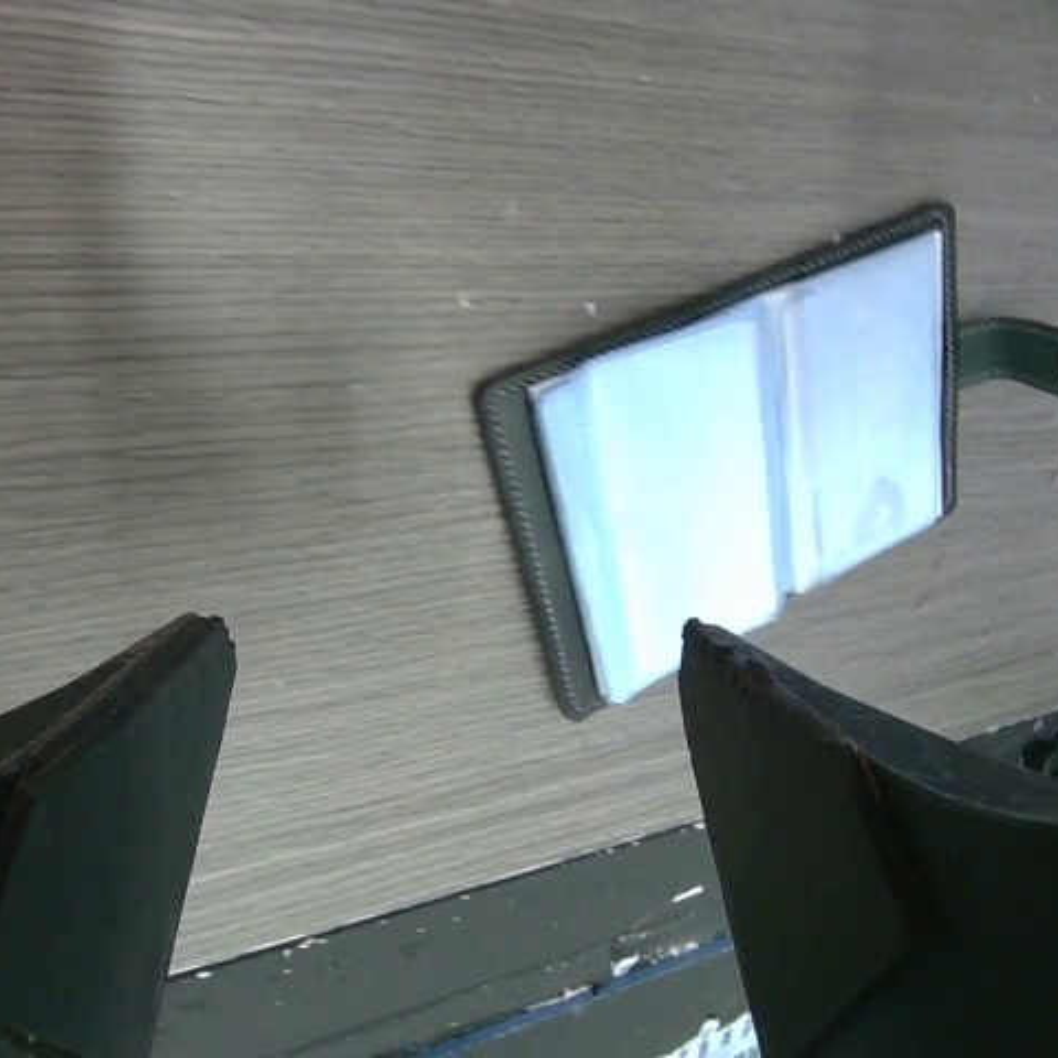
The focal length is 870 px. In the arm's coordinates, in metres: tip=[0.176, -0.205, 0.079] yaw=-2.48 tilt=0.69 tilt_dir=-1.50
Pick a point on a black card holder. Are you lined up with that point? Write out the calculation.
Black card holder: pixel (1034, 353)
Where the gripper would land if lowered vertically: (338, 531)
Error right in the image: about 0.214 m
Error up in the image: about 0.035 m
Image right, in the arm's axes = (cos(yaw), sin(yaw)) = (cos(-2.48), sin(-2.48)) = (-0.789, -0.614)
Image up, in the arm's axes = (-sin(yaw), cos(yaw)) = (0.614, -0.789)
Move = error right * image right + error up * image up = 0.214 * (-0.789, -0.614) + 0.035 * (0.614, -0.789) = (-0.147, -0.159) m
New position = tip + move = (0.176, -0.205) + (-0.147, -0.159) = (0.029, -0.364) m
Distance to move = sqrt((-0.147)^2 + (-0.159)^2) = 0.217 m
Lined up (within 0.02 m)? 0.217 >= 0.02, so no
